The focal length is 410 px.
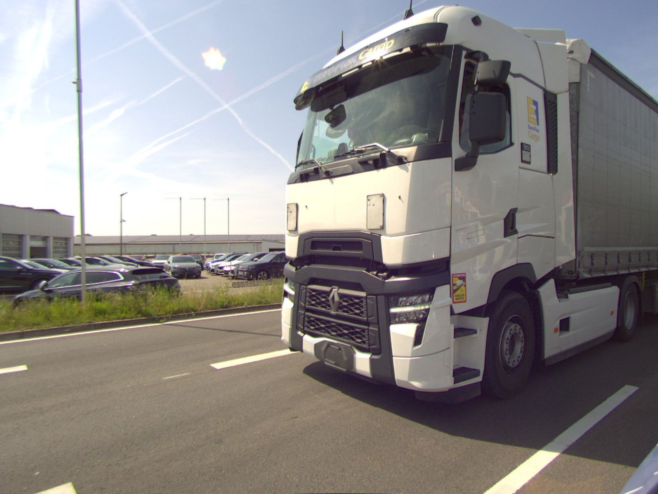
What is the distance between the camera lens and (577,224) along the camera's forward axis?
195 inches

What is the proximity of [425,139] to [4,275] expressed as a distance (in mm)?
18778

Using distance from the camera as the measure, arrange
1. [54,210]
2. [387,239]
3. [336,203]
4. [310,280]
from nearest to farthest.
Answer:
[387,239]
[336,203]
[310,280]
[54,210]

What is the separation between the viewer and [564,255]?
15.3 feet

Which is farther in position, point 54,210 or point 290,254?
point 54,210

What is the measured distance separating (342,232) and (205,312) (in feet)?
18.5

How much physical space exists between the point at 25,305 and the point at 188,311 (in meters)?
2.78

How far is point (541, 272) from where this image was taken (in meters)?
4.34

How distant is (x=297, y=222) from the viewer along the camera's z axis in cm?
464

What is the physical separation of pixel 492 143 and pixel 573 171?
1.55 m

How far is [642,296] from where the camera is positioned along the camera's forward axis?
7495mm

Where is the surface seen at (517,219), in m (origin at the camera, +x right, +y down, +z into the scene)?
(1.89, -0.27, 4.03)

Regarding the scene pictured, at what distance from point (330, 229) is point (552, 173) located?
104 inches

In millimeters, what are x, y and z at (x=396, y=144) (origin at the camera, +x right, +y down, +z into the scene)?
(616, -898, 3681)

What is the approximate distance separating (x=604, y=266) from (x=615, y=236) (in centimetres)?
51

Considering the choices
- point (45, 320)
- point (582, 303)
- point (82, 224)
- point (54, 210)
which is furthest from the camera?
point (54, 210)

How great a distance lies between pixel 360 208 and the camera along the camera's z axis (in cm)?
384

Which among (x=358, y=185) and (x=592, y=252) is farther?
(x=592, y=252)

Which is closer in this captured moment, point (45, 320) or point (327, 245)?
point (327, 245)

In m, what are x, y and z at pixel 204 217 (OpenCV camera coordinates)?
(-13.53, -3.14, 44.88)

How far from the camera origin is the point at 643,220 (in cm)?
647

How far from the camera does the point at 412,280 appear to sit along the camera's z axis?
3.37 m

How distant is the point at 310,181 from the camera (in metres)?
4.49
